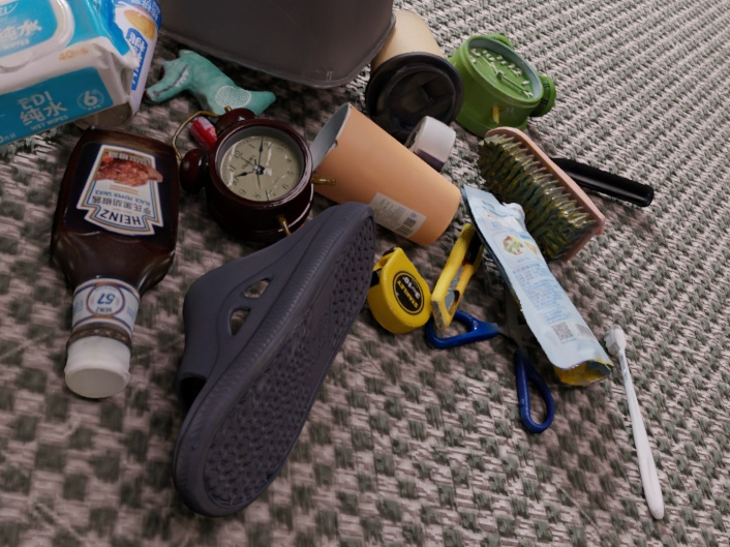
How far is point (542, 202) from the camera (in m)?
0.887
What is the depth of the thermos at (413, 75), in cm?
92.0
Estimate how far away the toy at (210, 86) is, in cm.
78.6
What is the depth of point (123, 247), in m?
0.593
